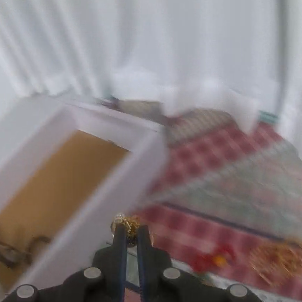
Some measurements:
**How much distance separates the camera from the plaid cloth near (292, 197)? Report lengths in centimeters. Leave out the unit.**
35.0

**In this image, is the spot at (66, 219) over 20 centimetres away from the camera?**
Yes.

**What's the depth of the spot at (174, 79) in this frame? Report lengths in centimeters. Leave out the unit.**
49.4

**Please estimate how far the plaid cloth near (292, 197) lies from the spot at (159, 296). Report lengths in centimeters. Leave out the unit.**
40.0

